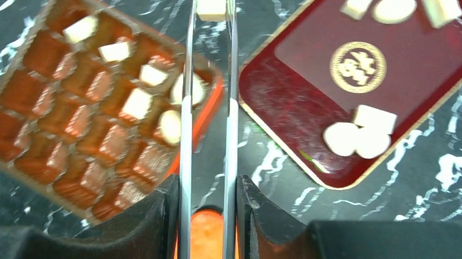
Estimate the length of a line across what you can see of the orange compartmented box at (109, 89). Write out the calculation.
Physical span ≈ 18.0 cm
Edges: (46, 196), (147, 26)
Span in pixels = √((147 - 46)² + (196 - 26)²) = 198 px
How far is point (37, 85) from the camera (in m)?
0.300
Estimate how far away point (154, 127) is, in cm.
29.7
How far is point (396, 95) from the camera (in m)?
0.306
